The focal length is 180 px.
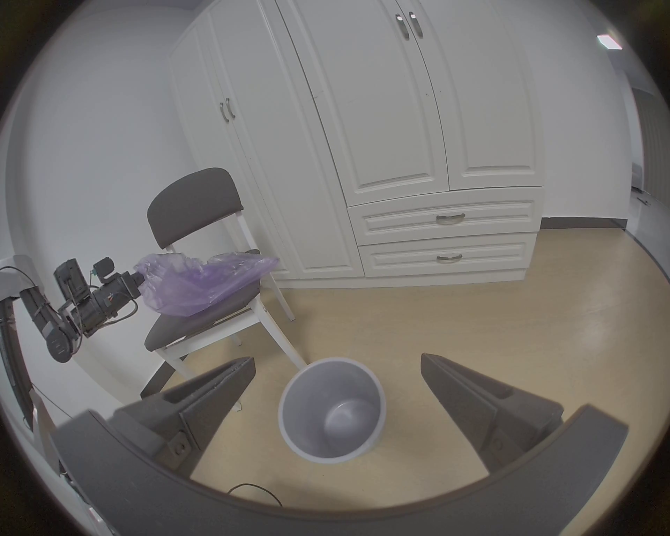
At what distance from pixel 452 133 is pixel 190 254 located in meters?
1.45

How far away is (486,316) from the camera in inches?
22.67

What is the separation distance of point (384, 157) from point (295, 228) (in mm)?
513

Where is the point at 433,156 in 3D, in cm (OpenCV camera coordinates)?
(33.3, -37.7, 50.5)

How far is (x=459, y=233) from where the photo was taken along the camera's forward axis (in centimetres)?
61.6

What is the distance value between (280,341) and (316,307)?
476mm

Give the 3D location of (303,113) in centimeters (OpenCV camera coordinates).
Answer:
(-12.0, -57.2, 54.0)

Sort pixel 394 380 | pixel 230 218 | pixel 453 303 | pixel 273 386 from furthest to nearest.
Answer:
pixel 230 218 → pixel 453 303 → pixel 273 386 → pixel 394 380

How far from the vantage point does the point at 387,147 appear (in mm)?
539

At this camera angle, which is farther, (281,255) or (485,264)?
(281,255)

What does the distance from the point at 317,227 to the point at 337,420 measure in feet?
2.48

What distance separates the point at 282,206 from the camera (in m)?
0.81

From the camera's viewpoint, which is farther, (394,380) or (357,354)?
(357,354)

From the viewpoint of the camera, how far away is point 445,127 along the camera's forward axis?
43.5 cm

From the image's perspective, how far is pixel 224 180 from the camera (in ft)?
1.83

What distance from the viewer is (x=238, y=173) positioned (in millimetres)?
768

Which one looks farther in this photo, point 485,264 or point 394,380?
point 485,264

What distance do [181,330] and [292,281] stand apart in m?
0.79

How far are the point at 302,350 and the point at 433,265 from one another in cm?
68.6

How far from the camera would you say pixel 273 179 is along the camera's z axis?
0.74m

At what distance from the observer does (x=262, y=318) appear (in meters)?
0.43

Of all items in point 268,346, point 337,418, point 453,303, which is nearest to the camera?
point 337,418

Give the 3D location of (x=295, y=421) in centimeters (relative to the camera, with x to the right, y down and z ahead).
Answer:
(-9.2, 35.7, 33.9)
